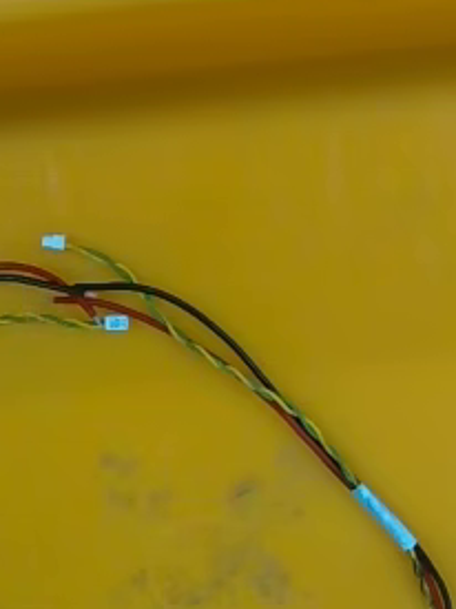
Tell me the distance between the camera and the point at (83, 583). A rough figure will do. Spell it out.

Nine inches

How far off is the point at (200, 202) from whoever took this picture? A rough figure will do. Spell it out.

Nine inches

Quick one: depth of the point at (430, 306)? A rough figure will do. Spell it out.

Nine inches

the depth at the point at (249, 490)? A rough figure will do. Spell it out.

Nine inches

Let me know the depth of the point at (204, 255). A rough figure will do. Spell it out.

Nine inches

Distance of the point at (200, 202) relative to the point at (83, 583)? A rough figure will do. Spell it out.

Four inches

